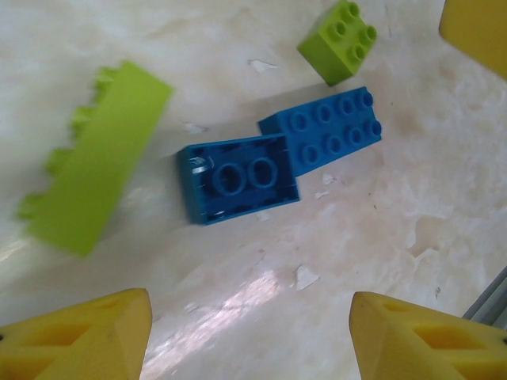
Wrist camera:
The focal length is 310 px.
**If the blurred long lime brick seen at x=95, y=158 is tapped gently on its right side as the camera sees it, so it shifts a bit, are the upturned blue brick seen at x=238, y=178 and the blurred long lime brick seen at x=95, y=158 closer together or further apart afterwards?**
further apart

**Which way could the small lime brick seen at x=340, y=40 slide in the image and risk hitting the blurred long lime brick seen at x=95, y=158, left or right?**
left

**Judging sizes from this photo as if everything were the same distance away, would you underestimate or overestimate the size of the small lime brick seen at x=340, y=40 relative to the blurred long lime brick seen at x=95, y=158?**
underestimate

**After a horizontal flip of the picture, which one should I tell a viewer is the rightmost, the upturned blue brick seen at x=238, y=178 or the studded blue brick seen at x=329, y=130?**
the upturned blue brick

